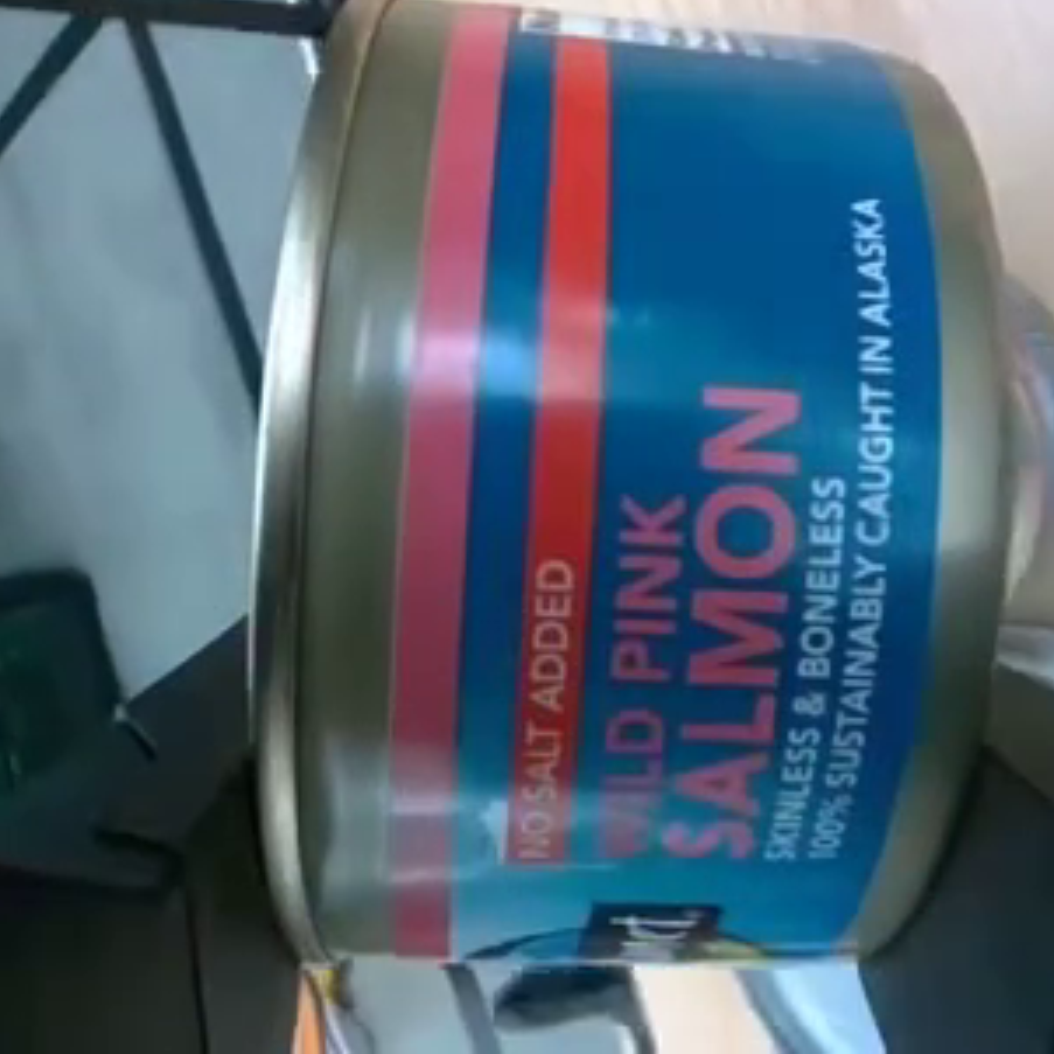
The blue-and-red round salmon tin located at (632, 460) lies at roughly 2.6 in from the camera.
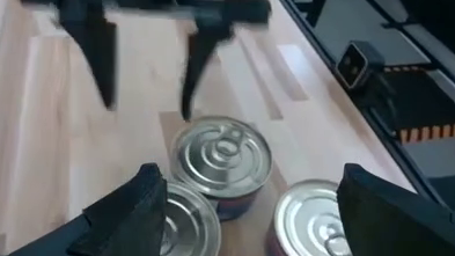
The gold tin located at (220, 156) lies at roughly 12.3 in from the camera.
